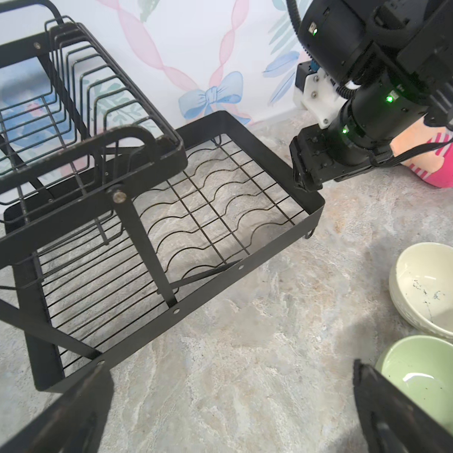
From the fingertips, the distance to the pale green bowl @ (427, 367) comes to 32.8 centimetres.
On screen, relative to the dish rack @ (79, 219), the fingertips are lower.
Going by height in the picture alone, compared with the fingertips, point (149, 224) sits higher.
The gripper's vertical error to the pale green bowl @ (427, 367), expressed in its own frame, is 18.6 centimetres down.
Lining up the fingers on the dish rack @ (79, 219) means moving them 10.1 centimetres to the left and 1.9 centimetres up.
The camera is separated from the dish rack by 16.6 centimetres.
